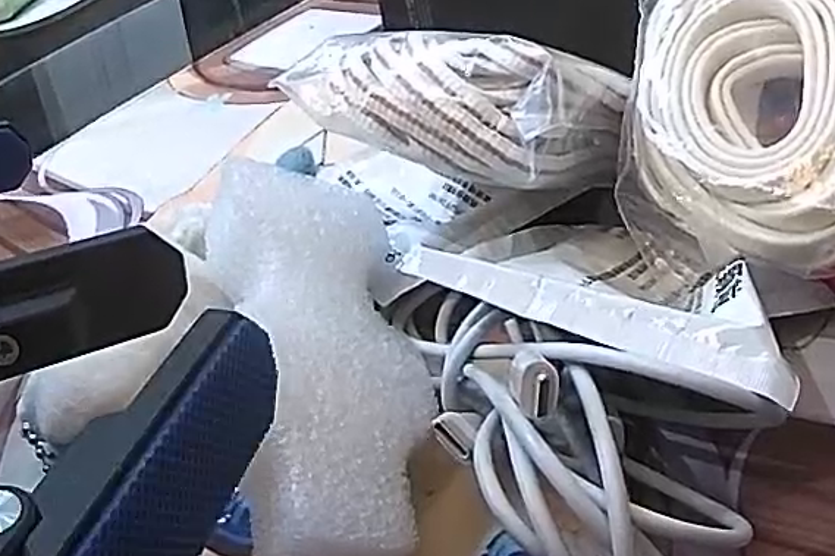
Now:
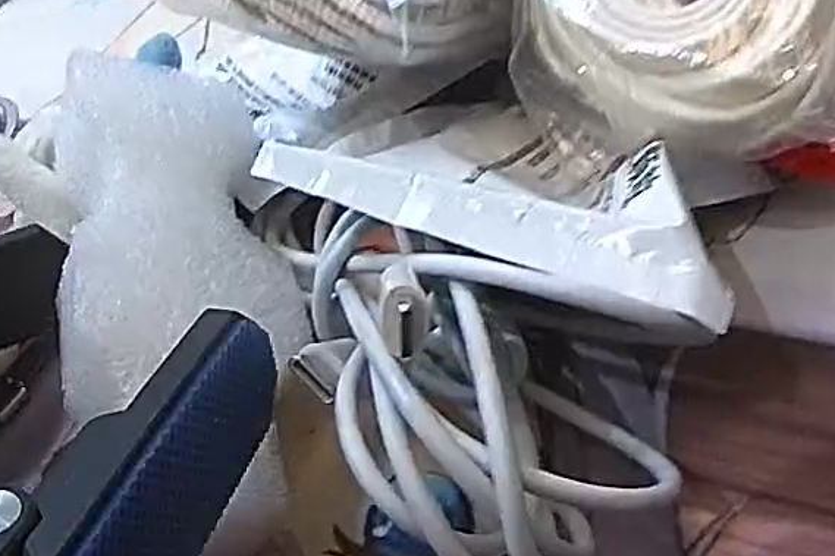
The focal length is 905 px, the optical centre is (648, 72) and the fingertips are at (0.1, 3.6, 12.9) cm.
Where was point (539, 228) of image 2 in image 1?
[644, 323]
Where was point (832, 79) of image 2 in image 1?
out of view
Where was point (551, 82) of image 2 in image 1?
[650, 208]
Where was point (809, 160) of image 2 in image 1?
out of view
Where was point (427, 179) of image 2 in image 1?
[552, 282]
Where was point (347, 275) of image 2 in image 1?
[475, 360]
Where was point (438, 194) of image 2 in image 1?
[561, 294]
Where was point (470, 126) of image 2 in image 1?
[579, 243]
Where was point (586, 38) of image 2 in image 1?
[682, 172]
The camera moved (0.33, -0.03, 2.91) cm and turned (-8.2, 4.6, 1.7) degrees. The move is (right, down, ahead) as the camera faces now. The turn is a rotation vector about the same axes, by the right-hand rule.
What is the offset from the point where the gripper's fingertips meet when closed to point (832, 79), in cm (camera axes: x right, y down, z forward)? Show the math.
Same point in image 1: out of view, so can't triangulate
Depth by eye ~ 14.7 cm
Right of the camera = (x - centre x) * depth / focal length = (832 - 648) * 14.7 / 905 = 3.0 cm
Down from the camera = (y - centre y) * depth / focal length = (79 - 72) * 14.7 / 905 = 0.1 cm
From the fingertips = (right, down, depth) - fingertips = (3.0, 0.1, 14.7) - (0.1, 3.6, 12.9) = (2.9, -3.5, 1.8) cm
Between the fingers? no
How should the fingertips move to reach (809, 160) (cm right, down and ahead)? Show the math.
Same point in image 1: out of view, so can't triangulate
Depth by eye ~ 15.8 cm
Right of the camera = (x - centre x) * depth / focal length = (809 - 648) * 15.8 / 905 = 2.8 cm
Down from the camera = (y - centre y) * depth / focal length = (160 - 72) * 15.8 / 905 = 1.5 cm
From the fingertips = (right, down, depth) - fingertips = (2.8, 1.5, 15.8) - (0.1, 3.6, 12.9) = (2.7, -2.1, 2.9) cm
Between the fingers? no
